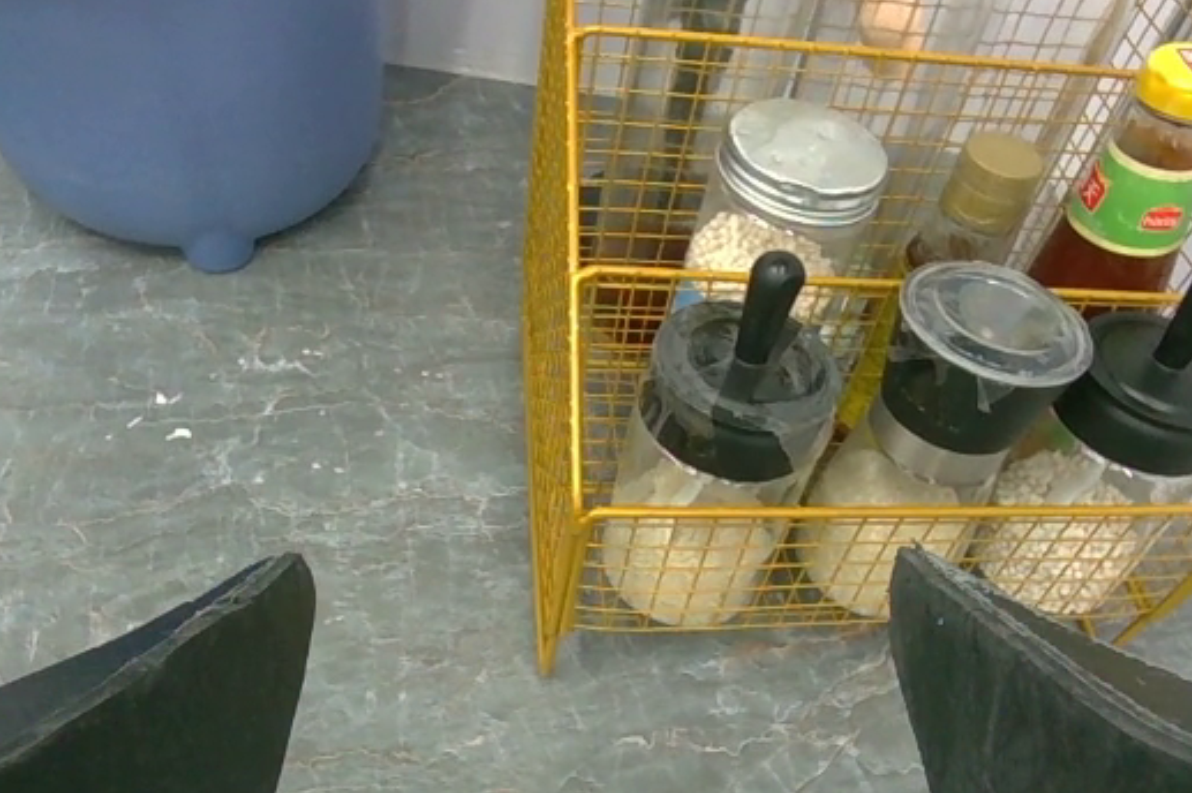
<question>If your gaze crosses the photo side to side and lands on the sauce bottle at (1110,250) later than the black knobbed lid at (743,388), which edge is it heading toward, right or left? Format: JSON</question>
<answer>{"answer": "right"}</answer>
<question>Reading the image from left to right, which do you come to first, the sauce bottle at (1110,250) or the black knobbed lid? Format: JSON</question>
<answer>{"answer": "the black knobbed lid"}</answer>
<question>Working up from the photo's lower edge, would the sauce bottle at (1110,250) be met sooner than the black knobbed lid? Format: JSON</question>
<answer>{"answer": "no"}</answer>
